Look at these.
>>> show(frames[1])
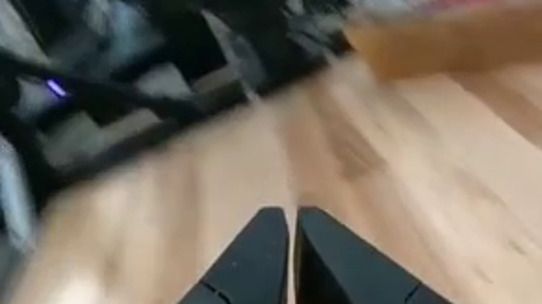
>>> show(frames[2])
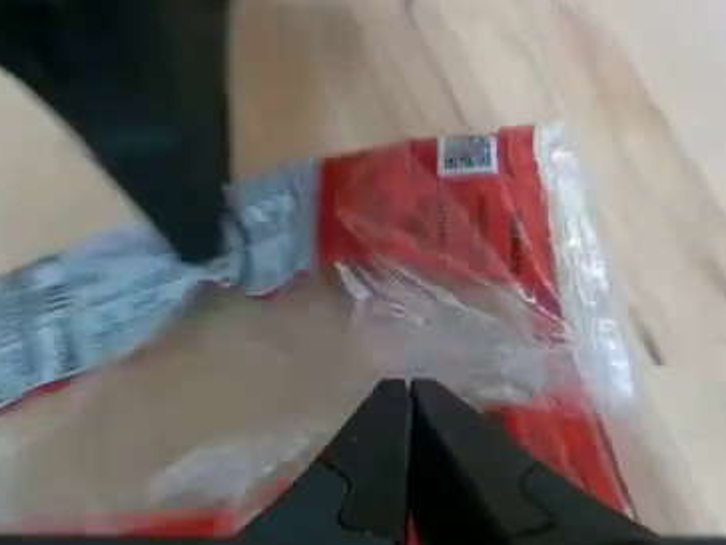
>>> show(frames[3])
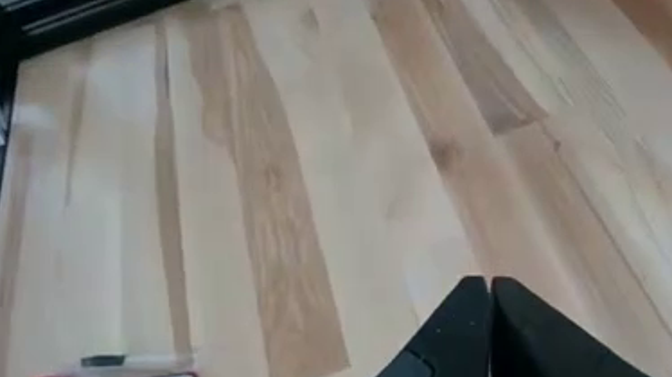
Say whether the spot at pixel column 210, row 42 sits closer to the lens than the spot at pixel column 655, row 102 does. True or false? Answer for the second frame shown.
true
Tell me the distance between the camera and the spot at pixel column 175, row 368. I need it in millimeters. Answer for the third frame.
The depth is 362 mm.
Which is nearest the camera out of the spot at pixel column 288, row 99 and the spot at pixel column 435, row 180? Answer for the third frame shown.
The spot at pixel column 435, row 180 is closer.
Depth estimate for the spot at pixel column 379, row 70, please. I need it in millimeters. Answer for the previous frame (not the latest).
The camera is 220 mm from the spot at pixel column 379, row 70.
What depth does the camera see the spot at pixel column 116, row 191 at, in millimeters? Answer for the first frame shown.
755 mm.
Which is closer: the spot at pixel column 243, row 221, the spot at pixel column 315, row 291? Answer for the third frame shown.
Closer: the spot at pixel column 315, row 291
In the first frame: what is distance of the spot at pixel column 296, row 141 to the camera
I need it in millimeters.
634 mm or so.
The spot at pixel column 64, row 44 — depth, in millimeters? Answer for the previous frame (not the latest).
130 mm, roughly.
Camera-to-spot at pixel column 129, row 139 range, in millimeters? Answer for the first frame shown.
It's 868 mm away.
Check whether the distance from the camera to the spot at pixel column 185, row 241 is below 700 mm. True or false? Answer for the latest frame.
true
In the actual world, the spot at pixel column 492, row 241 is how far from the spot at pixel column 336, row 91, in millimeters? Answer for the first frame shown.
approx 345 mm
